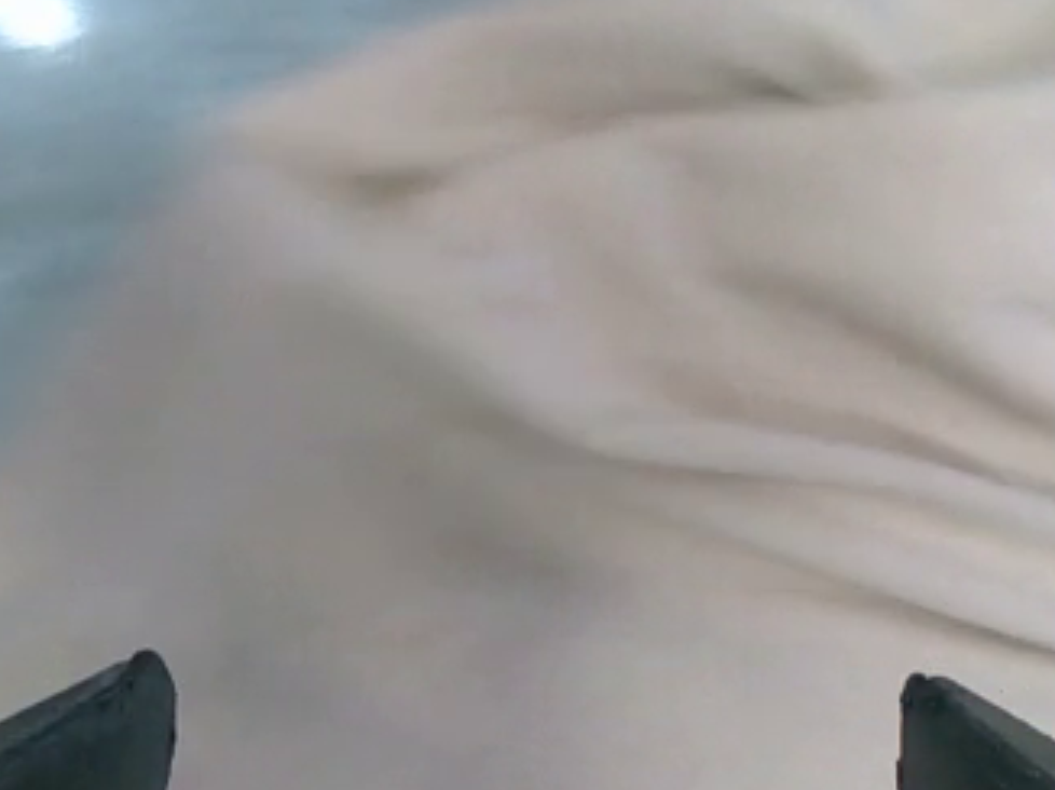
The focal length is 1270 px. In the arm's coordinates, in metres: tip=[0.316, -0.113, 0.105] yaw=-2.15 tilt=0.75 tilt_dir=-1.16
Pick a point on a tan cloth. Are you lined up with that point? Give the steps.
Tan cloth: at (962, 270)
Going straight down, the gripper lands at: (311, 513)
Error right in the picture ≈ 0.147 m
Error up in the picture ≈ 0.042 m
Picture right, in the arm's axes = (cos(yaw), sin(yaw)) = (cos(-2.15), sin(-2.15)) = (-0.547, -0.837)
Picture up, in the arm's axes = (-sin(yaw), cos(yaw)) = (0.837, -0.547)
Move = error right × picture right + error up × picture up = 0.147 × (-0.547, -0.837) + 0.042 × (0.837, -0.547) = (-0.045, -0.146) m
New position = tip + move = (0.316, -0.113) + (-0.045, -0.146) = (0.271, -0.259) m
Distance to move = √((-0.045)² + (-0.146)²) = 0.153 m
Lined up (within 0.02 m)? 0.153 ≥ 0.02, so no
